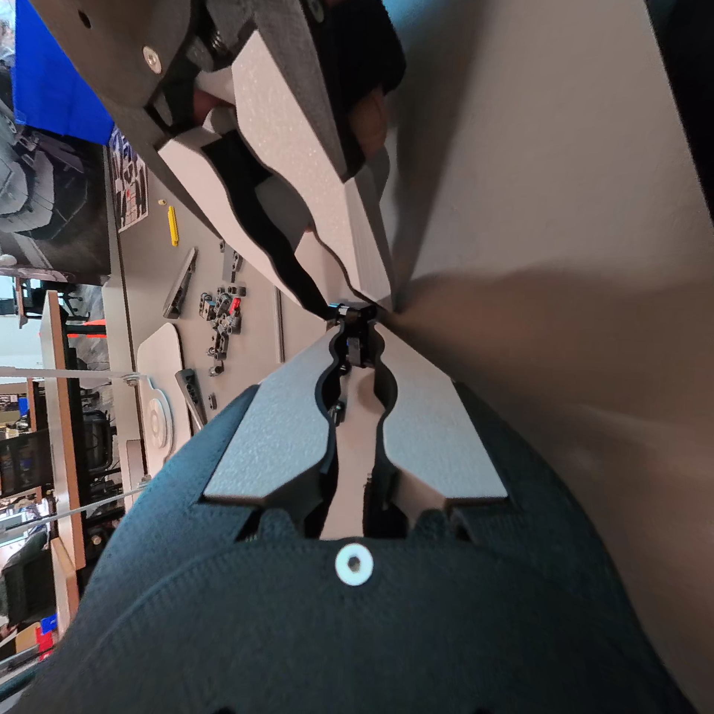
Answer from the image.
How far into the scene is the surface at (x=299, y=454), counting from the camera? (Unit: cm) 7.2 centimetres.
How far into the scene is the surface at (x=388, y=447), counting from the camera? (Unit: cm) 7.4 centimetres.
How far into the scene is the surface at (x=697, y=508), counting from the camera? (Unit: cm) 8.6 centimetres.
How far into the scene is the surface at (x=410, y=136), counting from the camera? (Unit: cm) 13.9 centimetres.
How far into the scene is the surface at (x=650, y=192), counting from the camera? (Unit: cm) 8.9 centimetres.
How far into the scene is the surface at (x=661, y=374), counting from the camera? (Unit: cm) 9.0 centimetres.
